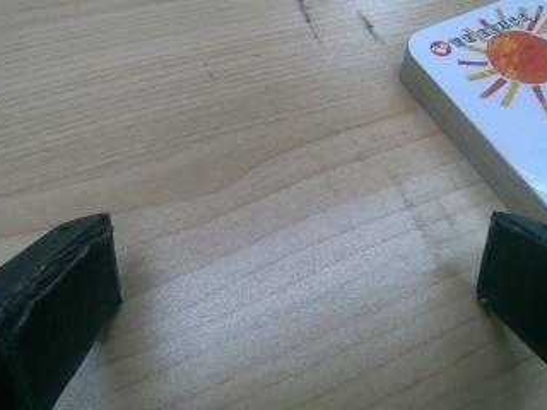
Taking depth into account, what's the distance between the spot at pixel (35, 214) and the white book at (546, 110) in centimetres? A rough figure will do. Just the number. 15
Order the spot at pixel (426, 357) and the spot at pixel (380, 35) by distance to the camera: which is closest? spot at pixel (426, 357)
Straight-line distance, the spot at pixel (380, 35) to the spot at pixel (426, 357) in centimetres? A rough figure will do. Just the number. 11
